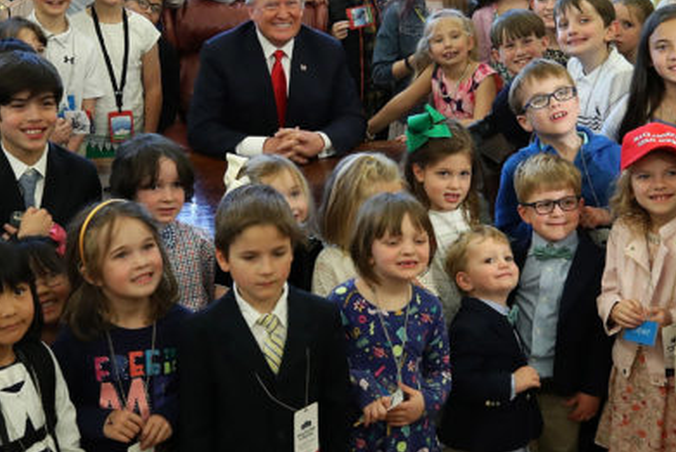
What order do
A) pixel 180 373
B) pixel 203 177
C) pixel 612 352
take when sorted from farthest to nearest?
pixel 203 177
pixel 612 352
pixel 180 373

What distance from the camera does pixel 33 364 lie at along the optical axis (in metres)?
2.37

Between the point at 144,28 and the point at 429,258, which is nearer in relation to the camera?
the point at 429,258

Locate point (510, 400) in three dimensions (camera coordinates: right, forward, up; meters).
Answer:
(0.44, 2.86, -0.44)

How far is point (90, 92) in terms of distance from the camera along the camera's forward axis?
4.07m

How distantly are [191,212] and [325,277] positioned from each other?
56 centimetres

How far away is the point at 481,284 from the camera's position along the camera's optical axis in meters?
2.84

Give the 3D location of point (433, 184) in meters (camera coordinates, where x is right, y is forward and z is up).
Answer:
(0.26, 3.06, 0.11)

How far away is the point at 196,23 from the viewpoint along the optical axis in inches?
190

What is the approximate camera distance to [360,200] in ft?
9.42

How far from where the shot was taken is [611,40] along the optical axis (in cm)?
429

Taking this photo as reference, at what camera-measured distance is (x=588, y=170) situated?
125 inches

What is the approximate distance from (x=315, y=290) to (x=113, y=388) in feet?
1.96

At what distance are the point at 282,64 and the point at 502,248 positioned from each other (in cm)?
131

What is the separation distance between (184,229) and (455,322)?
75 centimetres

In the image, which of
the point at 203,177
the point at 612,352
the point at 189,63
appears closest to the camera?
the point at 612,352

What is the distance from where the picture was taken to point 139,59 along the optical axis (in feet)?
13.6

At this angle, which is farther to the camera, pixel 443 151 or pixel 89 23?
pixel 89 23

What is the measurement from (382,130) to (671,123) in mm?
1409

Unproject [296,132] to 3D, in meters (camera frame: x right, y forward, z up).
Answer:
(-0.14, 3.66, 0.31)

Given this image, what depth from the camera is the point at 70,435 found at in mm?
2440

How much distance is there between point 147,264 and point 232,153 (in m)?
1.29

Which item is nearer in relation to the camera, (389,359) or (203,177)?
(389,359)
